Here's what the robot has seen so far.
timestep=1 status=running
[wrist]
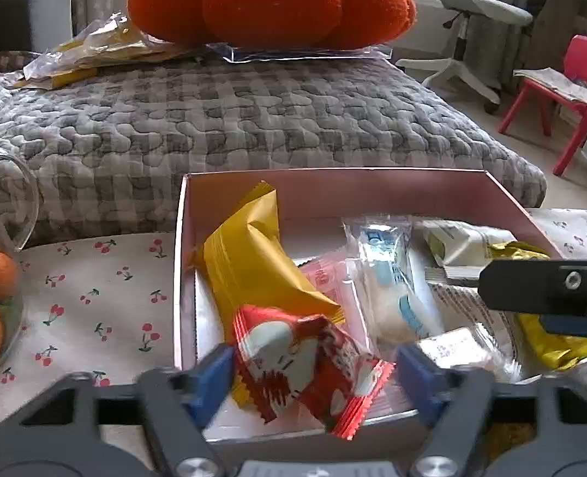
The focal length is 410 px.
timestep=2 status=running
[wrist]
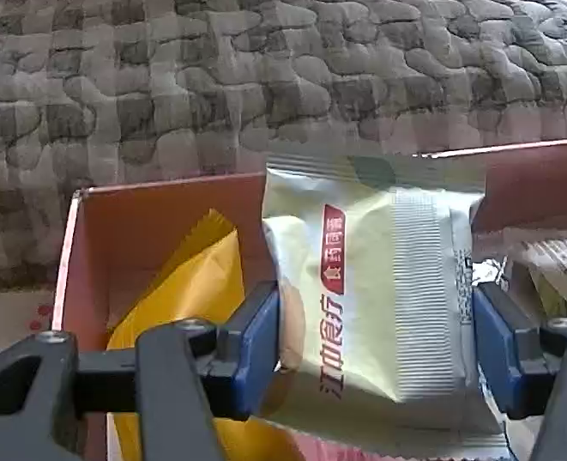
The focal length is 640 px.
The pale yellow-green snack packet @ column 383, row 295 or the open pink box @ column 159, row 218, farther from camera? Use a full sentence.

Of the pale yellow-green snack packet @ column 383, row 295 and the open pink box @ column 159, row 218, the more remote from the camera is the open pink box.

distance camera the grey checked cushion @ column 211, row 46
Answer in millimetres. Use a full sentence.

The grey checked cushion @ column 211, row 46 sits 271 mm from the camera.

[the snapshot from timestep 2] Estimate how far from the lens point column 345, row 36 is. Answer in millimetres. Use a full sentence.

From the look of it, point column 345, row 36 is 276 mm from the camera.

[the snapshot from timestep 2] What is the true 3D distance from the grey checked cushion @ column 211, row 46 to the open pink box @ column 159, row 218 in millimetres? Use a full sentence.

Taking depth into account, the grey checked cushion @ column 211, row 46 and the open pink box @ column 159, row 218 are 83 mm apart.

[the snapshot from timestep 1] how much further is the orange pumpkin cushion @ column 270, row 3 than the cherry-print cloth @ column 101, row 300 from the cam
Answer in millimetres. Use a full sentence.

Measured from the camera, the orange pumpkin cushion @ column 270, row 3 sits behind the cherry-print cloth @ column 101, row 300 by 101 mm.

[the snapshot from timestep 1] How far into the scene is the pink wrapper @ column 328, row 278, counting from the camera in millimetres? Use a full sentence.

The camera depth at the pink wrapper @ column 328, row 278 is 225 mm.

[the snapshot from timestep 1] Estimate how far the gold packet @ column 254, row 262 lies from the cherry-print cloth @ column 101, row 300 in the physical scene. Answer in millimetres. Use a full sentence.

The gold packet @ column 254, row 262 lies at a distance from the cherry-print cloth @ column 101, row 300 of about 117 mm.

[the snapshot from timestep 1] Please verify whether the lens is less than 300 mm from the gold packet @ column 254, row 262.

yep

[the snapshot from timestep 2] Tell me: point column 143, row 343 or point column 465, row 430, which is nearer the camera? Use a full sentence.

Weighing point column 143, row 343 against point column 465, row 430 for camera distance, the nearer is point column 143, row 343.

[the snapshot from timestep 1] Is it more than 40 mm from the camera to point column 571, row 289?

yep

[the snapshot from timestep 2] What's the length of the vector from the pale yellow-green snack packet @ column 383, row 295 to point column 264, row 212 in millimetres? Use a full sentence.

The pale yellow-green snack packet @ column 383, row 295 and point column 264, row 212 sit about 41 mm from each other.

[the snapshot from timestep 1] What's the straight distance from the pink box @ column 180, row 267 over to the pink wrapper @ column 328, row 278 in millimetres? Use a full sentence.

The actual distance between the pink box @ column 180, row 267 and the pink wrapper @ column 328, row 278 is close to 81 mm.

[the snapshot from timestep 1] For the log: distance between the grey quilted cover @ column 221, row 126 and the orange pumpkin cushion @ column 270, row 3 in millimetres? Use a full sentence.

The estimated distance from the orange pumpkin cushion @ column 270, row 3 to the grey quilted cover @ column 221, row 126 is 145 mm.

